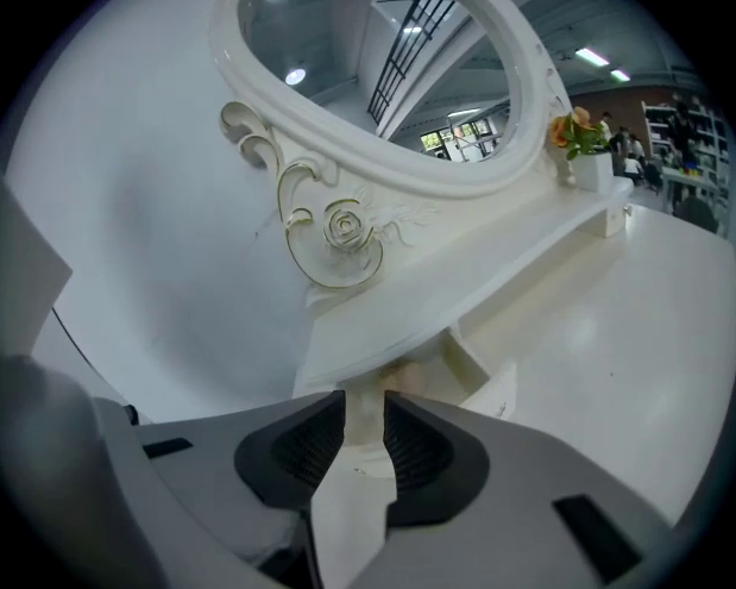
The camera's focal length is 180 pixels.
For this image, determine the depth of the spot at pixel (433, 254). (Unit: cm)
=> 26.2 centimetres
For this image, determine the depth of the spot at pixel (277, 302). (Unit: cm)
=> 29.6 centimetres
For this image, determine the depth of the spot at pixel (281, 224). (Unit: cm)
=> 24.7 centimetres
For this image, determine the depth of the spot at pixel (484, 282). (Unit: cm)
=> 16.9 centimetres
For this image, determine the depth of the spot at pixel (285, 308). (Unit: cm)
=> 30.4 centimetres
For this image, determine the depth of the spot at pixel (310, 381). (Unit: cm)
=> 17.9 centimetres
